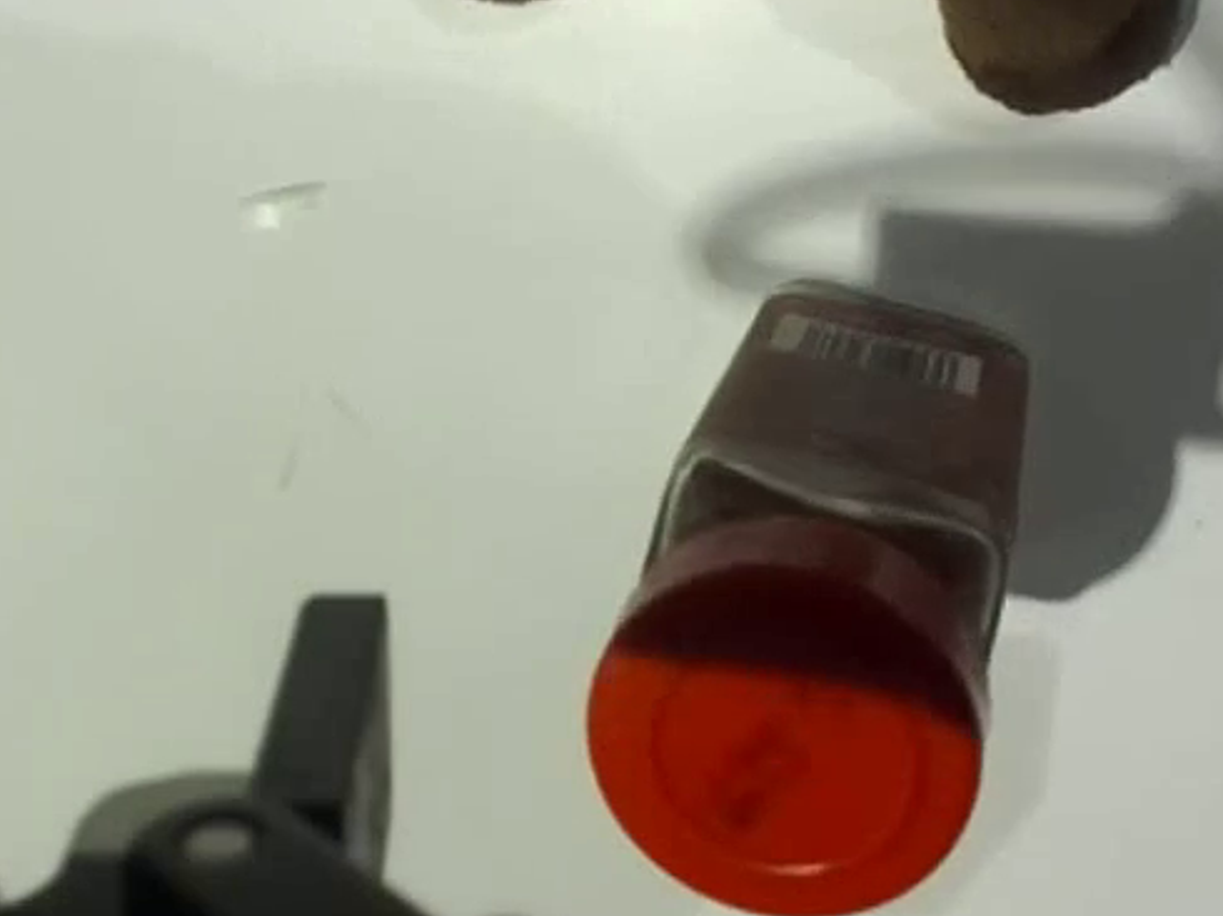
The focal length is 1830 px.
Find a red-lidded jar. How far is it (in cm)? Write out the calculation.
Pixel: (792, 670)
Opposite edges: (648, 558), (988, 651)
Size in the image = √((988 − 648)² + (651 − 558)²) = 352 px
Real size ≈ 3.8 cm
Distance = focal length × real size ÷ size in the image = 1830 × 3.8 ÷ 352 = 19.8 cm
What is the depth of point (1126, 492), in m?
0.29
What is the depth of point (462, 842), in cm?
34.9
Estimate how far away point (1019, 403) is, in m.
0.26
